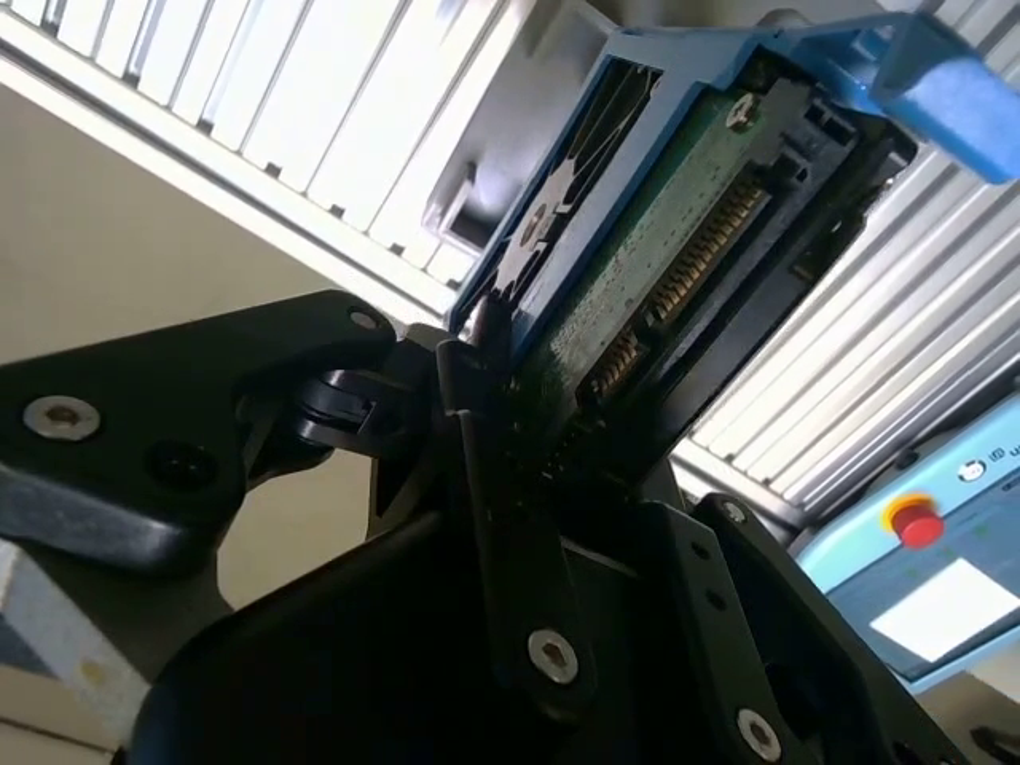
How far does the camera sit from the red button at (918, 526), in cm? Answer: Around 41.6 centimeters
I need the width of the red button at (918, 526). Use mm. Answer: Around 29 millimeters
